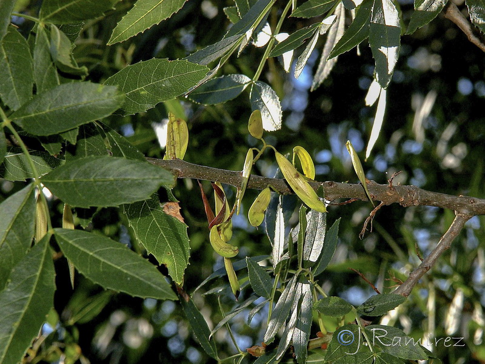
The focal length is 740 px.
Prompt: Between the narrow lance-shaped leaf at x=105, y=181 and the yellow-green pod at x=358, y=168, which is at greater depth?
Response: The yellow-green pod

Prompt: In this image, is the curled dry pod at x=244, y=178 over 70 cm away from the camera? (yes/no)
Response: No

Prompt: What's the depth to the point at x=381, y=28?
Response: 39 cm

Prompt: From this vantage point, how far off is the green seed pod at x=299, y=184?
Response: 36 cm

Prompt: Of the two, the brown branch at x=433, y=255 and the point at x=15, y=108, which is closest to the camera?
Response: The point at x=15, y=108

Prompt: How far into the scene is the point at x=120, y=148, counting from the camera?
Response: 36 cm

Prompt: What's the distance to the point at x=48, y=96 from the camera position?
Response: 31 cm

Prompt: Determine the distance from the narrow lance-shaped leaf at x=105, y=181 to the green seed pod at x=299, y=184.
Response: 11 cm

